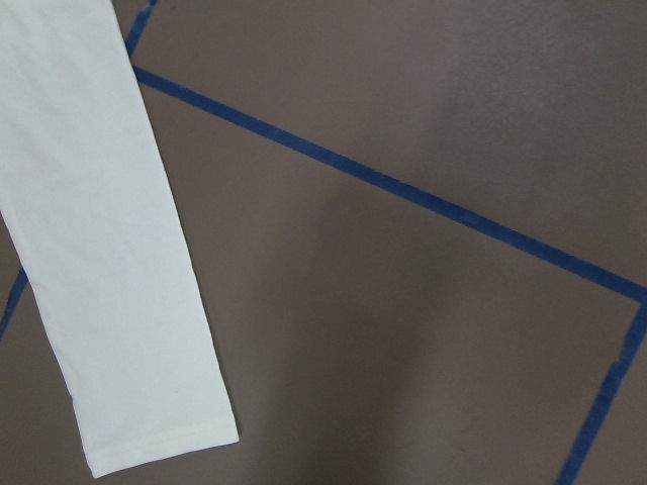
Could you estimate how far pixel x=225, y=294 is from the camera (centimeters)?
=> 33.2 centimeters.
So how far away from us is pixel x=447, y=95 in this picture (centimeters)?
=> 31.3 centimeters.
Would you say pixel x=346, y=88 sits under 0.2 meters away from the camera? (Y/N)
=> N.
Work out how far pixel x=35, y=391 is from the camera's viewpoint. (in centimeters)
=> 35.0 centimeters.
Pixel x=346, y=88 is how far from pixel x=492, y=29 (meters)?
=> 0.104 meters.
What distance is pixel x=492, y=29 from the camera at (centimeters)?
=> 31.0 centimeters.
